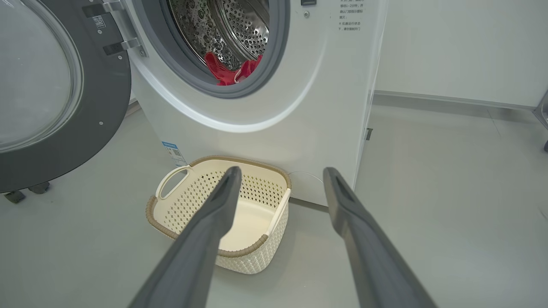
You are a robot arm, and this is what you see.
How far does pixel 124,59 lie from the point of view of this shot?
453 mm
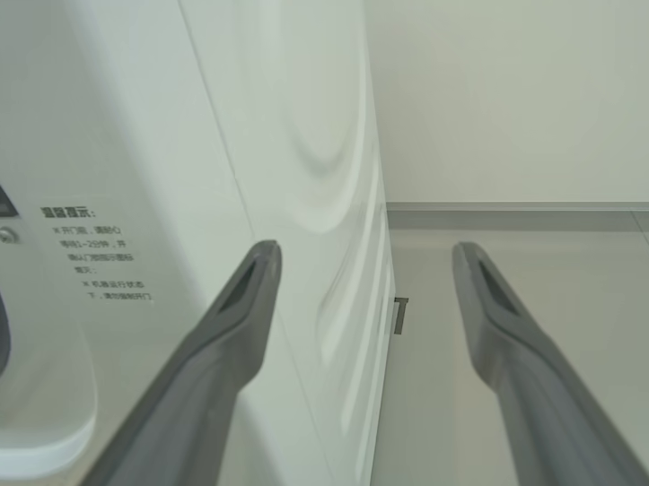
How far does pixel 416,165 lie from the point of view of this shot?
786 mm
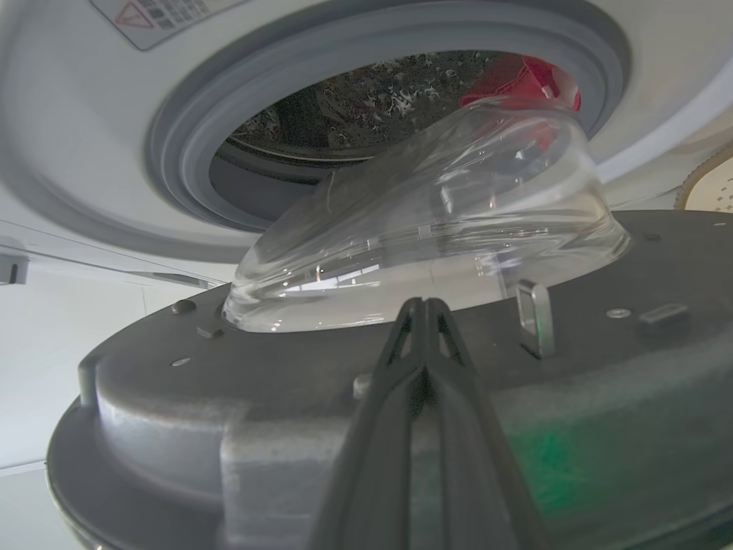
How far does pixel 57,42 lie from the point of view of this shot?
144 mm
